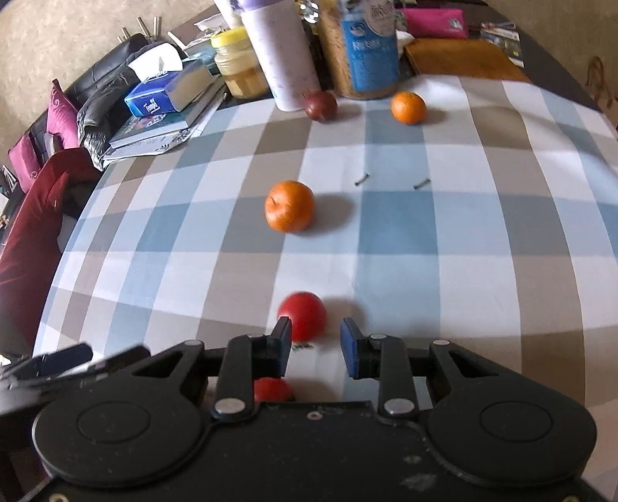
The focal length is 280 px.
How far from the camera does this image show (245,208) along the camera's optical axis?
10.83 inches

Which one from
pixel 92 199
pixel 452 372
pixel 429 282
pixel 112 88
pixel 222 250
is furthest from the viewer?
pixel 112 88

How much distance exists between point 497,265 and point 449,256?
0.041 metres

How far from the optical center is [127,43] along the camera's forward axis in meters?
1.000

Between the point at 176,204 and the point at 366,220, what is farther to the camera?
the point at 176,204

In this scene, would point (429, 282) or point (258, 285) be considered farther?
point (258, 285)

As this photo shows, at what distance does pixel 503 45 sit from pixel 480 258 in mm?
490

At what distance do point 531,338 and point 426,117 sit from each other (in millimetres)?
249

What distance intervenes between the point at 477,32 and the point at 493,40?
44mm

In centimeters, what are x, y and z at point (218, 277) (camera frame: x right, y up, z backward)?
(-8.7, -2.1, -24.4)

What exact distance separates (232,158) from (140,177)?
0.173 meters

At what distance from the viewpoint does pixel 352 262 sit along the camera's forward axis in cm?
22.1

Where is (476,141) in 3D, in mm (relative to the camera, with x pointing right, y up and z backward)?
(166, 116, -251)

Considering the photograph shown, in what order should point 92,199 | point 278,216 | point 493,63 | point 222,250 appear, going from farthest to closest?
point 92,199 > point 493,63 > point 222,250 > point 278,216

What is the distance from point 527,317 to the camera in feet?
0.541

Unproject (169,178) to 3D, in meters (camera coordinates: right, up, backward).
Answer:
(-0.195, 0.099, -0.339)

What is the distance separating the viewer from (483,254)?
0.197 meters

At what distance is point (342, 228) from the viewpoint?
238 millimetres

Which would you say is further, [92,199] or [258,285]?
[92,199]

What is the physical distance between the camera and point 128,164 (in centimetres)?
40.2

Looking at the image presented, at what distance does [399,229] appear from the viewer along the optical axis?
0.225 m

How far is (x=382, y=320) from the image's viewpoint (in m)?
0.194

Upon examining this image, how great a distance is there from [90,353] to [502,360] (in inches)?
12.96
